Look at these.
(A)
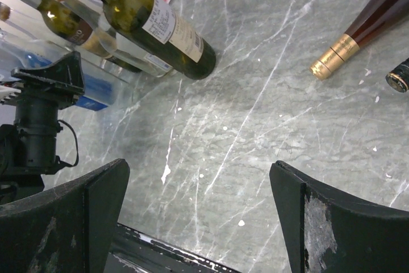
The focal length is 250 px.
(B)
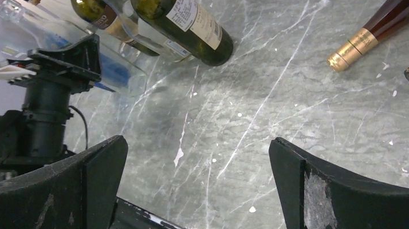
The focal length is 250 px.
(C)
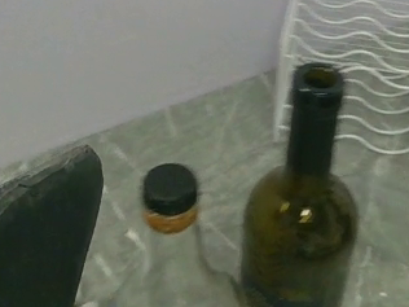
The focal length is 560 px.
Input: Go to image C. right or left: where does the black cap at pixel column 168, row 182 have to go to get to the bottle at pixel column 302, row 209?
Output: right
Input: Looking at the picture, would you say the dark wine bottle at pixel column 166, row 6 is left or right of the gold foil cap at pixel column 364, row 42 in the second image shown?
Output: left
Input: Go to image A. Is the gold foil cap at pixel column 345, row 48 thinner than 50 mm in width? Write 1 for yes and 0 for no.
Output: 1
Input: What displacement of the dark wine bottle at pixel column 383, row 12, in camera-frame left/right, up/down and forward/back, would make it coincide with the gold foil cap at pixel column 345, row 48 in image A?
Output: left by 37 mm, down by 37 mm, forward by 21 mm
